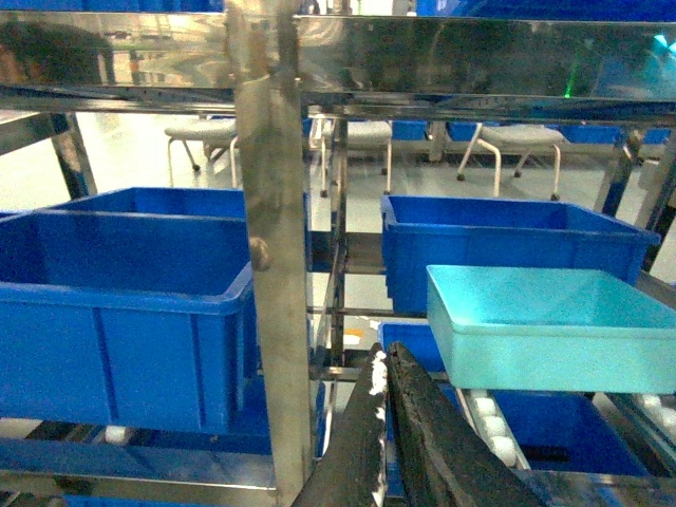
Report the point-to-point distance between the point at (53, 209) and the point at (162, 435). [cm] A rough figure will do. 49 cm
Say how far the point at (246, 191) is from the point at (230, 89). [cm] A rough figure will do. 6 cm
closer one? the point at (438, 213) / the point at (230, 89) the point at (230, 89)
